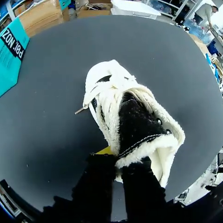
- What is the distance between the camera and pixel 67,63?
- 0.199 m
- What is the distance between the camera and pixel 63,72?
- 0.195 m
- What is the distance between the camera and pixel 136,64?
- 0.210 m
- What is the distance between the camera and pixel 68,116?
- 0.180 m
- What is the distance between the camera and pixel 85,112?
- 0.183 m
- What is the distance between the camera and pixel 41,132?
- 0.169 m
